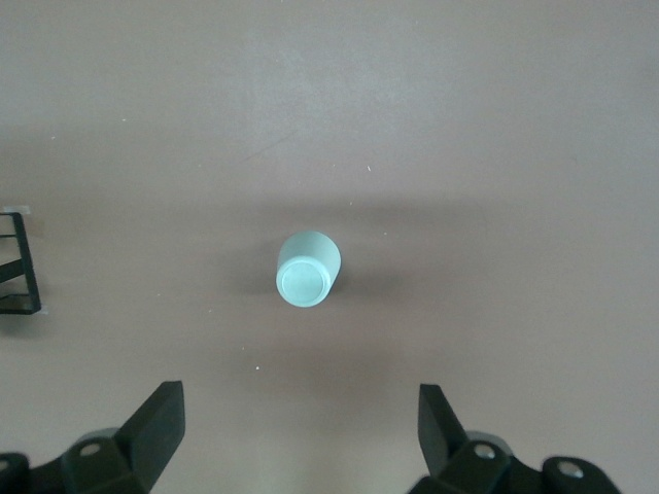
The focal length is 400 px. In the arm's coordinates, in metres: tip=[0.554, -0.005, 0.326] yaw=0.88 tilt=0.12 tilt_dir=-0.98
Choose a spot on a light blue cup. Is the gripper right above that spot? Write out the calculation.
Light blue cup: at (310, 257)
Spot straight below the gripper: (329, 237)
Offset right in the picture ≈ -0.017 m
Offset up in the picture ≈ -0.006 m
Picture right, in the arm's axes = (cos(yaw), sin(yaw)) = (cos(0.88), sin(0.88)) = (0.637, 0.771)
Picture up, in the arm's axes = (-sin(yaw), cos(yaw)) = (-0.771, 0.637)
Move = offset right × picture right + offset up × picture up = -0.017 × (0.637, 0.771) + (-0.006) × (-0.771, 0.637) = (-0.006, -0.017) m
Target = tip + move = (0.554, -0.005) + (-0.006, -0.017) = (0.548, -0.022) m
Distance to move = √((-0.006)² + (-0.017)²) = 0.018 m
Lined up (within 0.02 m)? 0.018 < 0.02, so yes
